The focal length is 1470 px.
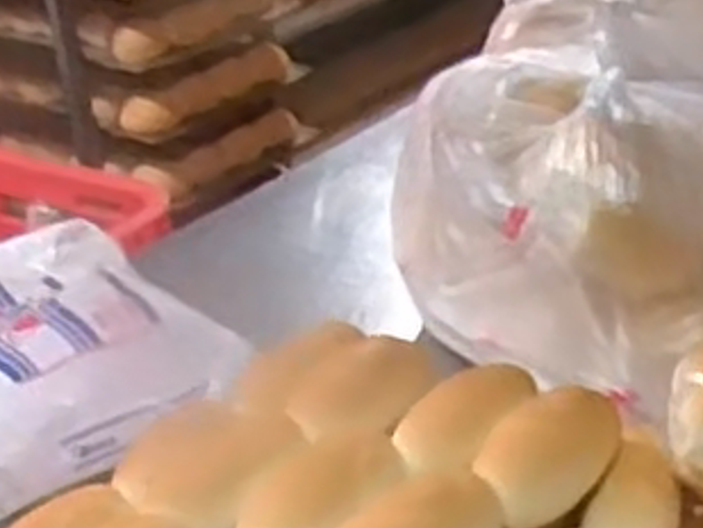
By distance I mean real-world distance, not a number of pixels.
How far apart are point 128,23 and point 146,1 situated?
4.9 cm

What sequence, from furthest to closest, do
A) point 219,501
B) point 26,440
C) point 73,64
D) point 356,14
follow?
point 356,14 > point 73,64 > point 26,440 > point 219,501

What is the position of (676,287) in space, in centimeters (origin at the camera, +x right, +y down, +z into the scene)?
(15.9, 1.2, 71.7)

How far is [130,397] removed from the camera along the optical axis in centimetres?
82.4

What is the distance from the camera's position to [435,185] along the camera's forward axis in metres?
0.78

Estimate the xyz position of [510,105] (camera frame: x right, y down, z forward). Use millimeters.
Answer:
(83, -82, 760)

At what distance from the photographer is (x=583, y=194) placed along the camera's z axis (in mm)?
713

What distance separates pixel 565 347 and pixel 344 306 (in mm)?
269

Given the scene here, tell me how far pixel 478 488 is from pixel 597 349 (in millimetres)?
166

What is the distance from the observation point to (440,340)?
0.87 m

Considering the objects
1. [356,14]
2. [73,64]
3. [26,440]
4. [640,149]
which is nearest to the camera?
[640,149]

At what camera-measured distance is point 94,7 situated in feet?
6.22

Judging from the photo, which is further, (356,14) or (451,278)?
(356,14)

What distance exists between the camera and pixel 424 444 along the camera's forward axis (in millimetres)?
637

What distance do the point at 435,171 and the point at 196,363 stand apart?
0.612ft

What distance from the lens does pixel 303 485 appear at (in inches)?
24.17

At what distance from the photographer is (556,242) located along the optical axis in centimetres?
72.5

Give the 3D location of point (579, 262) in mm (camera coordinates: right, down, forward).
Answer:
(111, -1, 717)

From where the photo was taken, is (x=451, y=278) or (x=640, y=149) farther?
(x=451, y=278)

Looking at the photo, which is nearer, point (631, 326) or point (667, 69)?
point (631, 326)

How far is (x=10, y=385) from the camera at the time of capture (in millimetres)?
814

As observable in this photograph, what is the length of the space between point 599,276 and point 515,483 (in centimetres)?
14.9

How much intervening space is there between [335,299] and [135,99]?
3.211 ft
